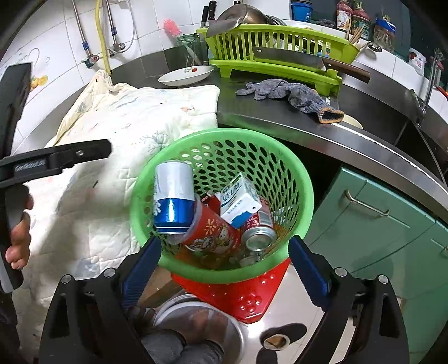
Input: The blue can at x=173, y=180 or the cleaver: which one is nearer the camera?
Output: the blue can
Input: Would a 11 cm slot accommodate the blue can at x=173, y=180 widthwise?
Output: yes
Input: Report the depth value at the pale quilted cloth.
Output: I'd estimate 18.8 cm.
